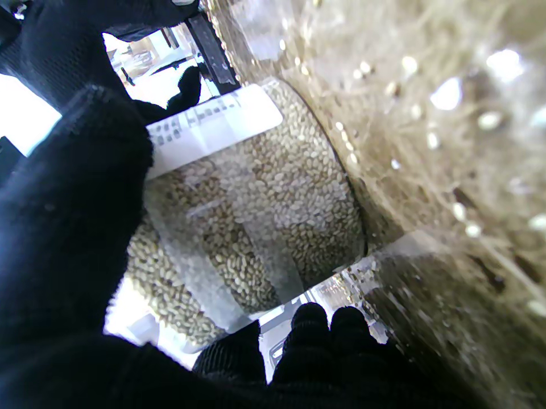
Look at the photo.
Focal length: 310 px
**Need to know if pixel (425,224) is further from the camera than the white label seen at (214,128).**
No.

